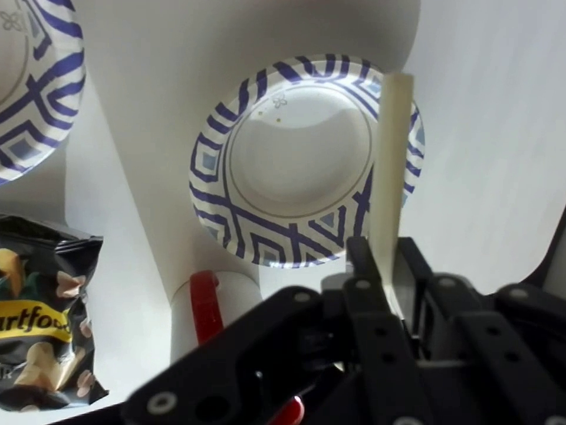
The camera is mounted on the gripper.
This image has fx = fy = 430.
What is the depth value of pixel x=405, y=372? 3.2 inches
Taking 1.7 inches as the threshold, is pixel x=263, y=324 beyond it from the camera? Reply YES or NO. YES
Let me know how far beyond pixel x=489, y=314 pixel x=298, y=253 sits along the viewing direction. 8.3 inches
